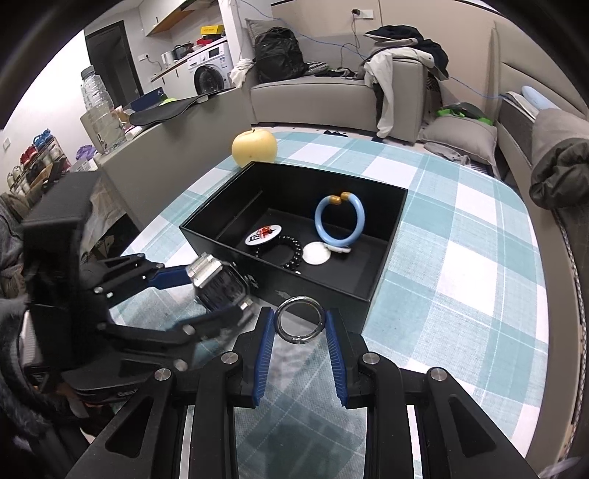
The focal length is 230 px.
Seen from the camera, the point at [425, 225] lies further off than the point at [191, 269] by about 8 centimetres.
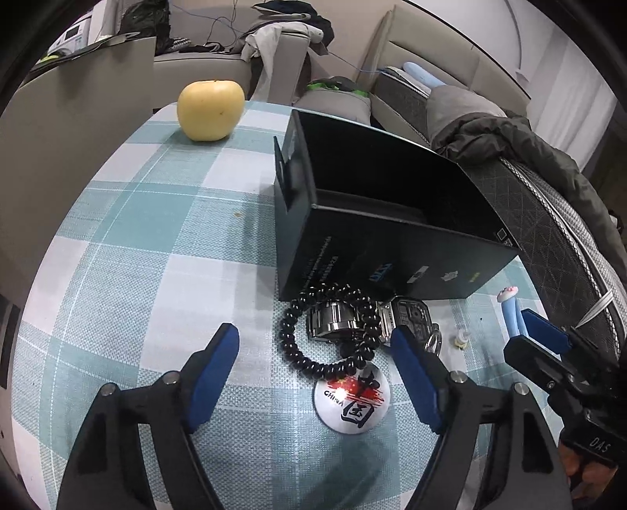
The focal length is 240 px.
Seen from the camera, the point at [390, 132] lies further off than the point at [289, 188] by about 101 centimetres.
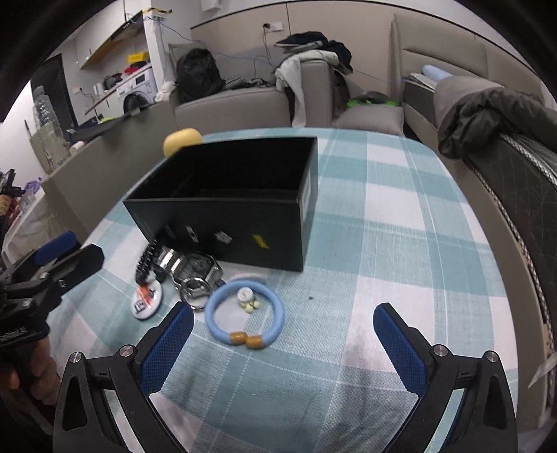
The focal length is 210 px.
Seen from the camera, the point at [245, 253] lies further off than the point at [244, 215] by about 3 centimetres.
